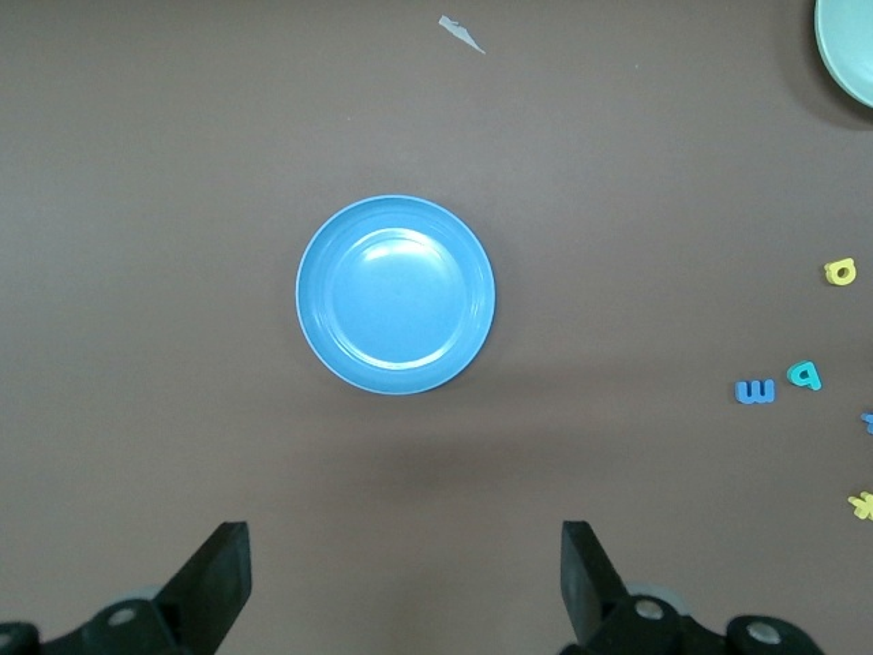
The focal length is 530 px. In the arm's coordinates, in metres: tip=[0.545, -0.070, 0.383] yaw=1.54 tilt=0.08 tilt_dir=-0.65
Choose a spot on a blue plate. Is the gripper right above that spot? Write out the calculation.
Blue plate: pixel (396, 279)
Going straight down, the gripper lands at: (448, 336)
Error right in the picture ≈ -0.053 m
Error up in the picture ≈ 0.059 m
Picture right, in the arm's axes = (cos(yaw), sin(yaw)) = (cos(1.54), sin(1.54)) = (0.031, 1.000)
Picture up, in the arm's axes = (-sin(yaw), cos(yaw)) = (-1.000, 0.031)
Move = error right × picture right + error up × picture up = -0.053 × (0.031, 1.000) + 0.059 × (-1.000, 0.031) = (-0.061, -0.051) m
Goal = tip + move = (0.545, -0.070) + (-0.061, -0.051) = (0.484, -0.121) m
Length of the move = √((-0.061)² + (-0.051)²) = 0.080 m
Lined up (within 0.02 m)? 0.080 ≥ 0.02, so no
